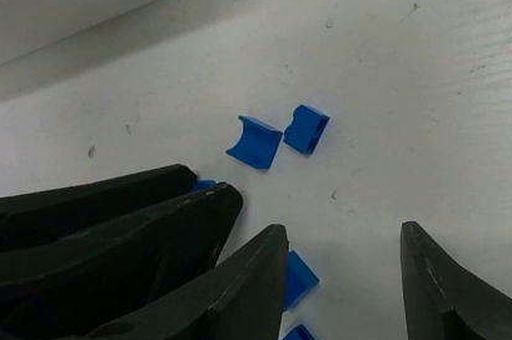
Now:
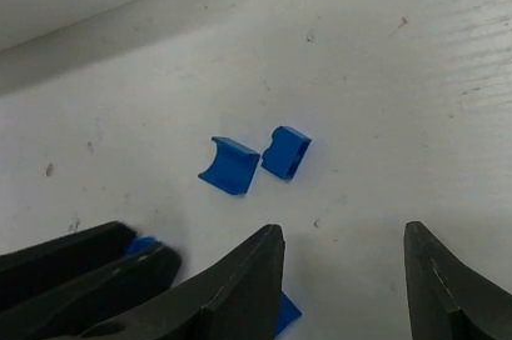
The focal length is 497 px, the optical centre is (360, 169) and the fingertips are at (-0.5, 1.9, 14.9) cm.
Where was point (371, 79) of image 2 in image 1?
[384, 60]
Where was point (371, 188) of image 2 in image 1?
[383, 161]
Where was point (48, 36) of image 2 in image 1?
[94, 28]
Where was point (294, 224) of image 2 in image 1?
[314, 196]
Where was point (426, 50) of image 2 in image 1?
[435, 33]
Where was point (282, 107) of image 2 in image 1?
[303, 87]
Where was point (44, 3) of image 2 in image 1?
out of view
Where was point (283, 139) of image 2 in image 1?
[303, 117]
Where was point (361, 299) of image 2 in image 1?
[374, 267]
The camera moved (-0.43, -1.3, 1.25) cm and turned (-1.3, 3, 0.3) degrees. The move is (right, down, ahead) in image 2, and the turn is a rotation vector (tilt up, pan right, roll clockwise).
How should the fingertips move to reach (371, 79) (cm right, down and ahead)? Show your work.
Same point in image 1: (384, 60)
Lens distortion: small
Corrected for the turn = (384, 60) rotated by (1.3, -3, -0.3) degrees = (357, 48)
Shift in y = 48 - 79 = -31 px
Pixels from centre = 48 - 169 = -121 px
Depth = (focal length · move down - pixels from centre · move ahead) / shift = (497 · (-1.3) - (-121) · 1.25) / (-31) = (-646.1 - (-151.25)) / (-31) = -494.85 / (-31) = 16.0 cm
Right of the camera = (x - centre x) · depth / focal length = (371 - 360) · 16.0 / 497 = 0.4 cm
Down from the camera = (y - centre y) · depth / focal length = (79 - 169) · 16.0 / 497 = -2.9 cm
From the fingertips = (right, down, depth) - fingertips = (0.4, -2.9, 16.0) - (-0.5, 1.9, 14.9) = (0.9, -4.8, 1.1) cm
Between the fingers? no
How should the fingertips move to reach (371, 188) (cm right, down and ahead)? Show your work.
Same point in image 1: (383, 161)
Lens distortion: small
Corrected for the turn = (383, 161) rotated by (1.3, -3, -0.3) degrees = (357, 150)
Shift in y = 150 - 188 = -38 px
Pixels from centre = 150 - 169 = -19 px
Depth = (focal length · move down - pixels from centre · move ahead) / shift = (497 · (-1.3) - (-19) · 1.25) / (-38) = (-646.1 - (-23.75)) / (-38) = -622.35 / (-38) = 16.4 cm
Right of the camera = (x - centre x) · depth / focal length = (371 - 360) · 16.4 / 497 = 0.4 cm
Down from the camera = (y - centre y) · depth / focal length = (188 - 169) · 16.4 / 497 = 0.6 cm
From the fingertips = (right, down, depth) - fingertips = (0.4, 0.6, 16.4) - (-0.5, 1.9, 14.9) = (0.9, -1.3, 1.5) cm
Between the fingers? no
